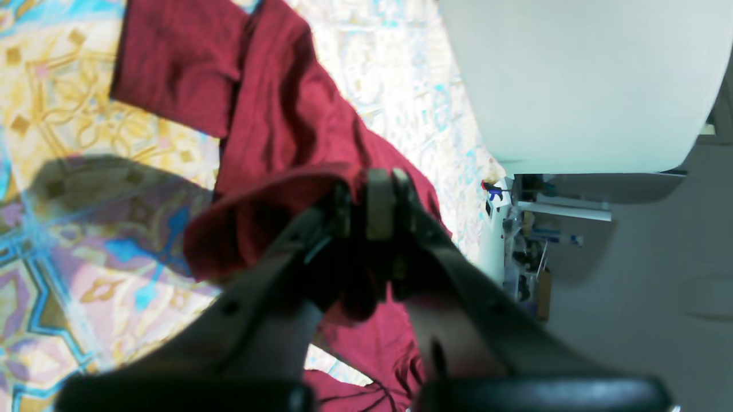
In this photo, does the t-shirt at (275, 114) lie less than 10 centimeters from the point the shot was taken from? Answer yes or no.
No
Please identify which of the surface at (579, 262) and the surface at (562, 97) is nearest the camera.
surface at (562, 97)
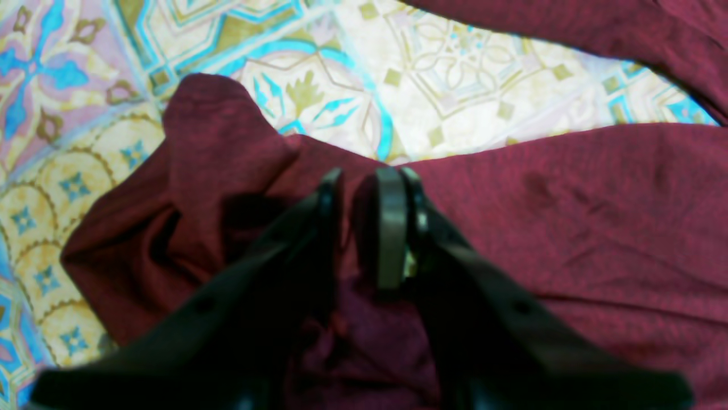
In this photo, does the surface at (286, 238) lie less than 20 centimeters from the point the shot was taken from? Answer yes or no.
Yes
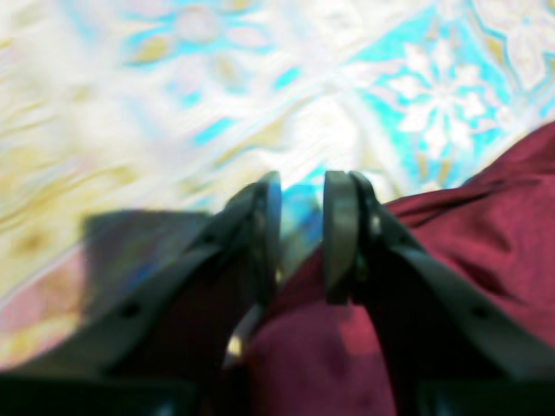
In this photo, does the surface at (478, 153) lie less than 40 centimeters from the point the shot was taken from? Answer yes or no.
Yes
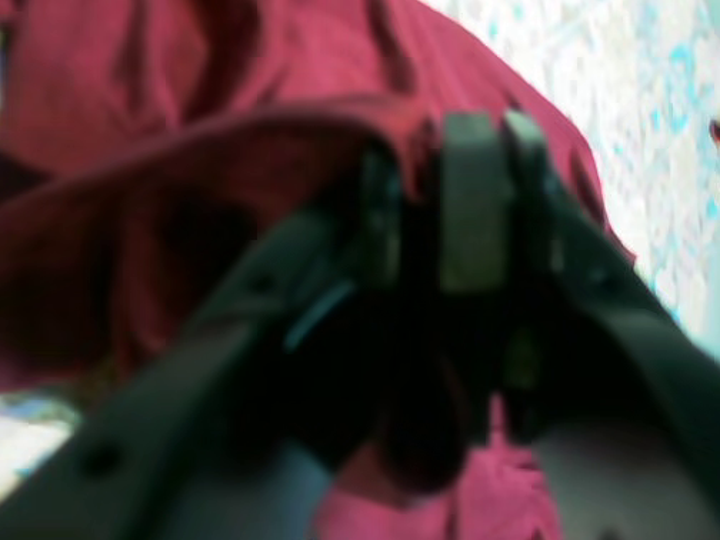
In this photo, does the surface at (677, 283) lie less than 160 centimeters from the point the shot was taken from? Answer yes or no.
Yes
